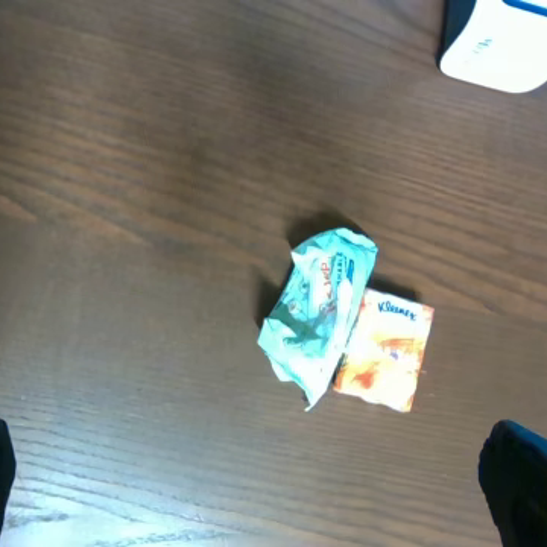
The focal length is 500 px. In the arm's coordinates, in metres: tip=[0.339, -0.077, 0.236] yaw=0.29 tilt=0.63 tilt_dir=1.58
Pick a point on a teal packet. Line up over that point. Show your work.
Teal packet: at (309, 324)
Spot straight below the gripper: (168, 376)
Offset right in the picture ~ 0.087 m
Offset up in the picture ~ 0.035 m
Picture right, in the arm's axes = (cos(yaw), sin(yaw)) = (cos(0.29), sin(0.29)) = (0.958, 0.286)
Picture up, in the arm's axes = (-sin(yaw), cos(yaw)) = (-0.286, 0.958)
Move = offset right * picture right + offset up * picture up = 0.087 * (0.958, 0.286) + 0.035 * (-0.286, 0.958) = (0.073, 0.058) m
New position = tip + move = (0.339, -0.077) + (0.073, 0.058) = (0.412, -0.019) m
Length of the move = sqrt(0.073**2 + 0.058**2) = 0.093 m
Lined up to begin with (within 0.02 m)? 0.093 >= 0.02, so no
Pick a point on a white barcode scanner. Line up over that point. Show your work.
White barcode scanner: at (511, 38)
Spot straight below the gripper: (168, 376)
Offset right in the picture ~ 0.237 m
Offset up in the picture ~ 0.244 m
Picture right, in the arm's axes = (cos(yaw), sin(yaw)) = (cos(0.29), sin(0.29)) = (0.958, 0.286)
Picture up, in the arm's axes = (-sin(yaw), cos(yaw)) = (-0.286, 0.958)
Move = offset right * picture right + offset up * picture up = 0.237 * (0.958, 0.286) + 0.244 * (-0.286, 0.958) = (0.157, 0.302) m
New position = tip + move = (0.339, -0.077) + (0.157, 0.302) = (0.496, 0.225) m
Length of the move = sqrt(0.157**2 + 0.302**2) = 0.340 m
Lined up to begin with (within 0.02 m)? 0.340 >= 0.02, so no
